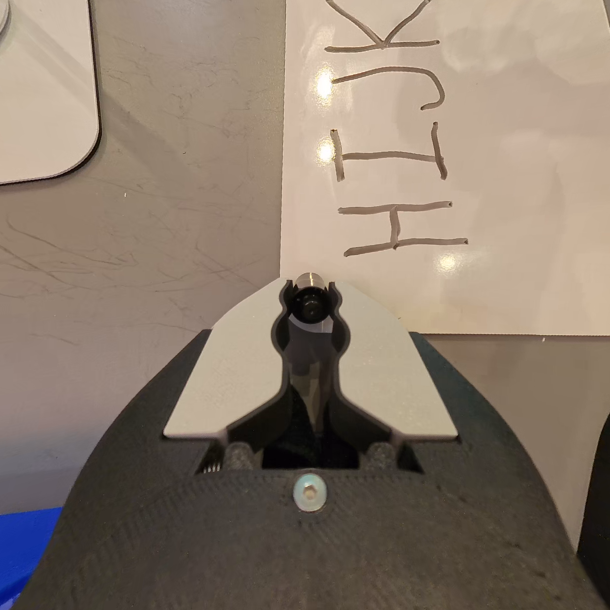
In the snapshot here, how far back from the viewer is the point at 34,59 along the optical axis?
0.164 m

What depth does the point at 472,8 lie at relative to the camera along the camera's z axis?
187 millimetres

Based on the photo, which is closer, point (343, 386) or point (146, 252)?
point (343, 386)

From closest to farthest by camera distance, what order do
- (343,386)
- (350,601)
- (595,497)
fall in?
(350,601)
(343,386)
(595,497)

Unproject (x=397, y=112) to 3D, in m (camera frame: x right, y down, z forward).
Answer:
(0.059, -0.121, 0.170)

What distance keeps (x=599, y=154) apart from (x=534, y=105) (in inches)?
2.03

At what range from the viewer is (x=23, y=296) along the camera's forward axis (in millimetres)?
142

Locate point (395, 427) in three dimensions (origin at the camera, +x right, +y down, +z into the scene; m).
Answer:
(0.021, 0.029, 0.063)

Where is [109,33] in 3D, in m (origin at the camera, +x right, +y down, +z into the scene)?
(-0.122, -0.169, 0.173)

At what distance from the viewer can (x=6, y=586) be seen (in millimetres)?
79

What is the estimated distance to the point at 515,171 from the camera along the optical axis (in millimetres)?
166

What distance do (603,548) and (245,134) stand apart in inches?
11.03

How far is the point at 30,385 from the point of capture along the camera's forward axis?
0.440 feet

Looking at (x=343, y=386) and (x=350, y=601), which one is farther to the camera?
(x=343, y=386)

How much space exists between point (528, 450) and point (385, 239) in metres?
0.132

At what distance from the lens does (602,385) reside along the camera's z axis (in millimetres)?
144

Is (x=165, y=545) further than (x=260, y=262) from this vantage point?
No

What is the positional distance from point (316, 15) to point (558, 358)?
26.0cm

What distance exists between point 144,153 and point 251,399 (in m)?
0.163

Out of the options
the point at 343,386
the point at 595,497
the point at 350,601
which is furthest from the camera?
the point at 595,497

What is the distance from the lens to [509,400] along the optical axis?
0.141 meters

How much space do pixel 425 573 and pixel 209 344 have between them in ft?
0.241

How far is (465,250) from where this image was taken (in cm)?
15.5
